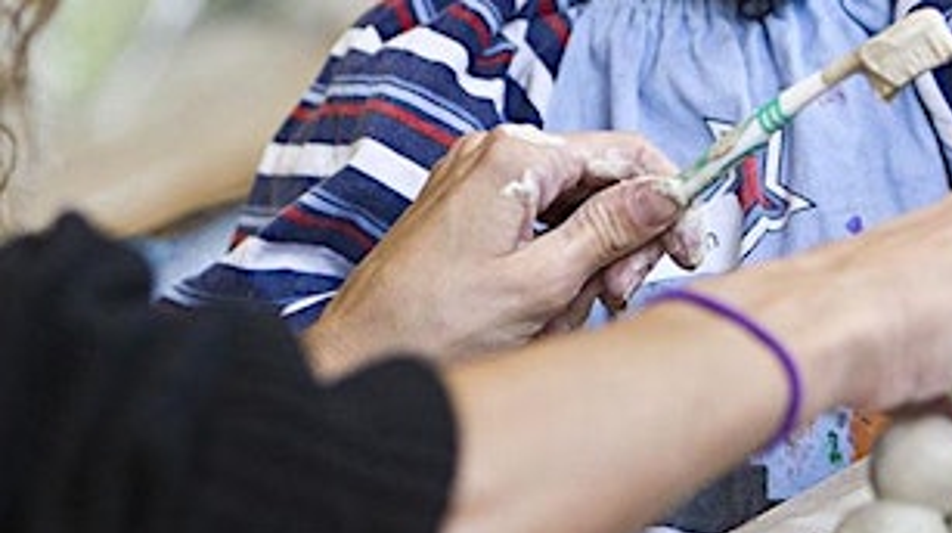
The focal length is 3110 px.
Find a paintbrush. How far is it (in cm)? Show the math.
Position in the image: (863, 60)
Edge pixels: (668, 184), (944, 26)
Size in pixels = √((944 - 668)² + (184 - 26)²) = 318 px
Actual size ≈ 12.9 cm
Depth = focal length × actual size / size in pixels = 3110 × 12.9 / 318 = 126.2 cm
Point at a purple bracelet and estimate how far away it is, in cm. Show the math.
Position in the image: (764, 339)
Edge pixels: (686, 289), (801, 410)
Size in pixels = √((801 - 686)² + (410 - 289)²) = 167 px
Actual size ≈ 5.7 cm
Depth = focal length × actual size / size in pixels = 3110 × 5.7 / 167 = 106.1 cm
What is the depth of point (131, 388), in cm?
97.4
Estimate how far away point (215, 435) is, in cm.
97.6
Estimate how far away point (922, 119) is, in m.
1.499
